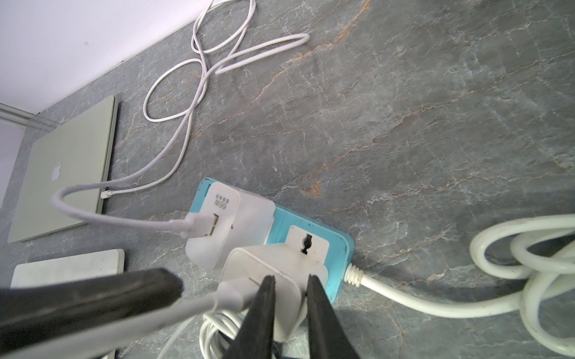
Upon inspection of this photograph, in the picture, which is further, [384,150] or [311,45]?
[311,45]

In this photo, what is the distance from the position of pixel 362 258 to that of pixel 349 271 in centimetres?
2.1

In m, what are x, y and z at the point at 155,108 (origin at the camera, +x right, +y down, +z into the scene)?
(-0.216, -0.101, 0.327)

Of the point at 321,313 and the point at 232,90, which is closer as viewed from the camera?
the point at 321,313

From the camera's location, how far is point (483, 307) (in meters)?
0.125

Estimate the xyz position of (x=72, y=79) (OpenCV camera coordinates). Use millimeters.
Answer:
(-514, -212, 478)

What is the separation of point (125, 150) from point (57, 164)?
7.50 inches

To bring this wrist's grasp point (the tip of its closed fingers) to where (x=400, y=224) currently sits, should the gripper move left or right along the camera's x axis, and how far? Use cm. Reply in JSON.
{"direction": "right", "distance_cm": 8.8}

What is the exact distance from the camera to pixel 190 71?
31.2 cm

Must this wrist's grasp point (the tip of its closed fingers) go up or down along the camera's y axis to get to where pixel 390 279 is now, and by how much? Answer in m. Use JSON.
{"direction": "down", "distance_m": 0.023}

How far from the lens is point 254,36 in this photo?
273mm

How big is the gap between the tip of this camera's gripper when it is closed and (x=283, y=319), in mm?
12

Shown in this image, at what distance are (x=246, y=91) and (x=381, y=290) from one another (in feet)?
0.787

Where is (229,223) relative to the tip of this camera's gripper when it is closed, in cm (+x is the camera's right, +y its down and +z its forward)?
(-4.1, -2.0, 4.3)

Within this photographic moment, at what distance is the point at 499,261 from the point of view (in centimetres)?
13.2

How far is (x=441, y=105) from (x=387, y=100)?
4.1 centimetres

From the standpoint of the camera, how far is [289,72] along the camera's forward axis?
0.772 feet

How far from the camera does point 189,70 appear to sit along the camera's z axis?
31.4 cm

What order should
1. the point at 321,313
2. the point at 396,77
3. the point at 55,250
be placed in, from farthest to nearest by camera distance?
1. the point at 55,250
2. the point at 396,77
3. the point at 321,313

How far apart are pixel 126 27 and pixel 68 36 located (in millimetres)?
121

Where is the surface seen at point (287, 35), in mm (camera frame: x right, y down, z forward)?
(-1, -161, 249)

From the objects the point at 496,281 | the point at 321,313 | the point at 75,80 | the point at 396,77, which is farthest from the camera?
the point at 75,80

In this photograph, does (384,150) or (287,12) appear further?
(287,12)

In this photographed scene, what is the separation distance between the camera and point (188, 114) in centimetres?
27.2

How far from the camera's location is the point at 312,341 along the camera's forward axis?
7.4 centimetres

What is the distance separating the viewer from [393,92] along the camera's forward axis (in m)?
0.183

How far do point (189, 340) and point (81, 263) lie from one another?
0.214m
